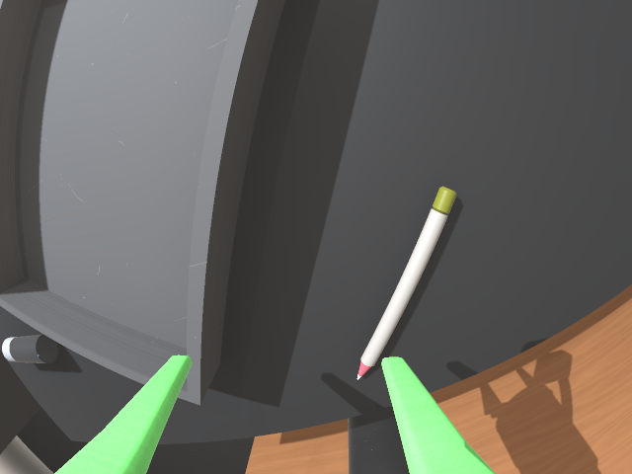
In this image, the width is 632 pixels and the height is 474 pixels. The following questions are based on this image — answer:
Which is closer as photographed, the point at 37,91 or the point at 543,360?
the point at 37,91

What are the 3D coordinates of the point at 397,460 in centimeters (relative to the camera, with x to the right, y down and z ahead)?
(10.0, 27.4, 30.7)

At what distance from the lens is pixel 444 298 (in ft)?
0.432

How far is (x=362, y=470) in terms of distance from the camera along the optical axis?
30.6 centimetres

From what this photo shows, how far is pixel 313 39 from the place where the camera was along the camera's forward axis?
103 mm

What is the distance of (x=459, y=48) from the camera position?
100mm

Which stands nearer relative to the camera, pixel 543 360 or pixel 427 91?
pixel 427 91

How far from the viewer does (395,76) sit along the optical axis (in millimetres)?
106

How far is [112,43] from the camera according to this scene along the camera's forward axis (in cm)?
10.2

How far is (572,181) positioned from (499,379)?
18.38 inches

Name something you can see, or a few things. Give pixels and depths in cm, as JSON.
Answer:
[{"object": "battery", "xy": [31, 349], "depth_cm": 14.2}, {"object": "pen", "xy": [409, 277], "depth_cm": 12.2}]

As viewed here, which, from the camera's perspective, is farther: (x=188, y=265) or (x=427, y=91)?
(x=188, y=265)

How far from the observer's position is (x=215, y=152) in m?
0.088

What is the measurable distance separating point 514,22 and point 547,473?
18.83 inches

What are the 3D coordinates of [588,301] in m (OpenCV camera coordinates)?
(0.155, 0.037, 0.129)

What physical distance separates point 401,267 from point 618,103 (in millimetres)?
147

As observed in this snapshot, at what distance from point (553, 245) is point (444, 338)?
0.071 m

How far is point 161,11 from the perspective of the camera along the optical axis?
97mm
